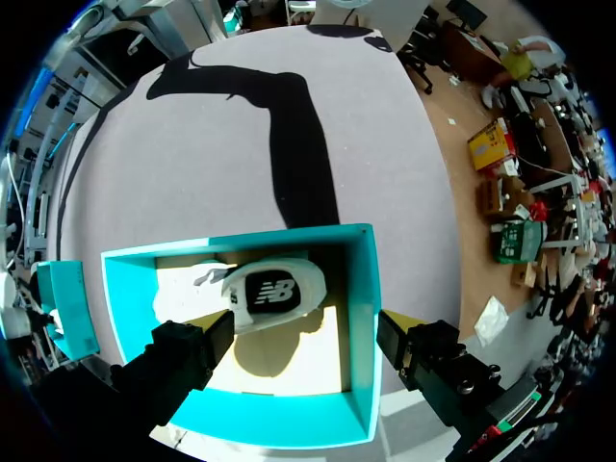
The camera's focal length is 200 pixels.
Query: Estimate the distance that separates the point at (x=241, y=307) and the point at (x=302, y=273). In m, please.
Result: That's roughly 0.080 m.
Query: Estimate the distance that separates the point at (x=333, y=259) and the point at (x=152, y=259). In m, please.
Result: That's roughly 0.339 m.
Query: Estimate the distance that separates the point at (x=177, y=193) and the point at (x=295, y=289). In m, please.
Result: That's roughly 0.289 m.
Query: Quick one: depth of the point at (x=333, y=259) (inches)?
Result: The camera is 12.4 in from the point at (x=333, y=259).
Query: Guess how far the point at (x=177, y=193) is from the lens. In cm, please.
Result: It's roughly 33.4 cm from the lens.
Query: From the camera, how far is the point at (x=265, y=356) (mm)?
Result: Looks like 304 mm.
